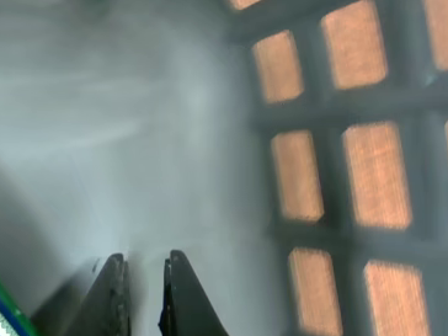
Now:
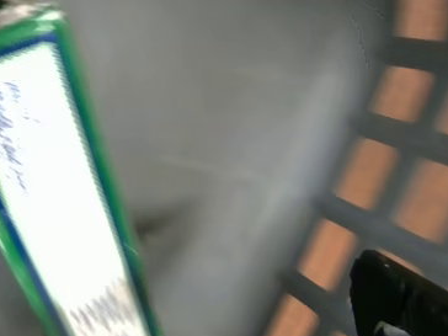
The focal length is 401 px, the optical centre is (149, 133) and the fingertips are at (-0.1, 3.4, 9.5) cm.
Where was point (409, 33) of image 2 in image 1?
[241, 2]
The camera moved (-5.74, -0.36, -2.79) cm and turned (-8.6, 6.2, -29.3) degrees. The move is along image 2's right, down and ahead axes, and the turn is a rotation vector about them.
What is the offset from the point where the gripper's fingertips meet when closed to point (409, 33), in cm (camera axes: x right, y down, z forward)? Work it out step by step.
Same point in image 1: (241, 2)
Lens distortion: small
Corrected for the turn = (241, 2) rotated by (8.6, -6.2, 29.3) degrees = (270, -7)
Disparity in x = 270 − 409 = -139 px
Pixels from centre = 270 − 149 = 121 px
Depth = (focal length × move right − pixels from centre × move ahead) / disparity = (401 × (-5.74) − 121 × (-2.79)) / (-139) = (-2301.74 − (-337.59)) / (-139) = -1964.15 / (-139) = 14.1 cm
Right of the camera = (x − centre x) × depth / focal length = (409 − 149) × 14.1 / 401 = 9.1 cm
Down from the camera = (y − centre y) × depth / focal length = (33 − 133) × 14.1 / 401 = -3.5 cm
From the fingertips = (right, down, depth) − fingertips = (9.1, -3.5, 14.1) − (-0.1, 3.4, 9.5) = (9.2, -6.9, 4.6) cm
Would closing now pinch that exact spot? no
